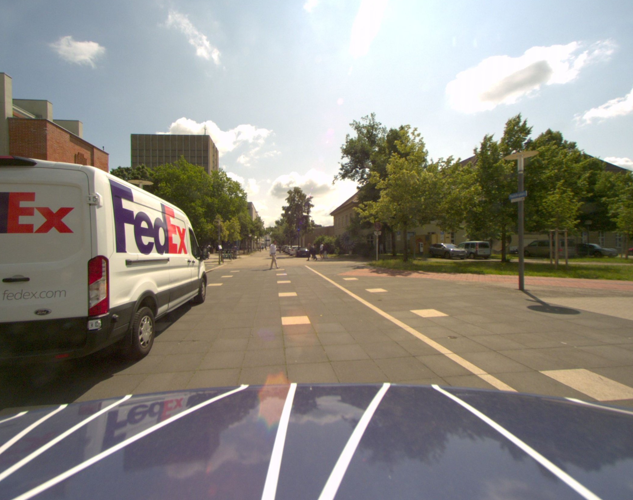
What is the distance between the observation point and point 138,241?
3.62 m

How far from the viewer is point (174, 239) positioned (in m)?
5.23

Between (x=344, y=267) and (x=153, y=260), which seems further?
(x=344, y=267)

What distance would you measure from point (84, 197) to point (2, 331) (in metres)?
1.48

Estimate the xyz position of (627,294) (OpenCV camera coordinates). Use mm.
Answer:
(8914, 1270, 8726)

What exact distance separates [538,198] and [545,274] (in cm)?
672

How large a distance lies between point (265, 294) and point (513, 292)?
7581mm

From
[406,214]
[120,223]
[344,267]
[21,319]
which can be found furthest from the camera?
[406,214]

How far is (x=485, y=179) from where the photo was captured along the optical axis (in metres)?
18.7

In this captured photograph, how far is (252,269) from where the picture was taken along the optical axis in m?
18.6

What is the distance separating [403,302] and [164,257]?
5992 mm

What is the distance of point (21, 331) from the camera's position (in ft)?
8.04

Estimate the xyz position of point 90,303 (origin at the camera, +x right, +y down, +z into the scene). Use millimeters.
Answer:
(-2397, 569, 2742)

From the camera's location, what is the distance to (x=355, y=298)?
27.3 ft

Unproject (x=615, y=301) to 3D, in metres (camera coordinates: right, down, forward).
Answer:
(7.63, 1.30, 7.74)

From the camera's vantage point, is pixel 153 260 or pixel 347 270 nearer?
pixel 153 260

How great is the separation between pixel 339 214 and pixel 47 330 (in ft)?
166

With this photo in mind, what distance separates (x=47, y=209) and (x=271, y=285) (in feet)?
28.8

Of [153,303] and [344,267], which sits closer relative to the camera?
[153,303]

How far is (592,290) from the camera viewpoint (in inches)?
368

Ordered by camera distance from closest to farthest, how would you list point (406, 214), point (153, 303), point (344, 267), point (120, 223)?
point (120, 223) → point (153, 303) → point (344, 267) → point (406, 214)

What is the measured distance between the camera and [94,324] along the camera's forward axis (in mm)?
2770

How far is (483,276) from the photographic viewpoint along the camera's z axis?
1309cm
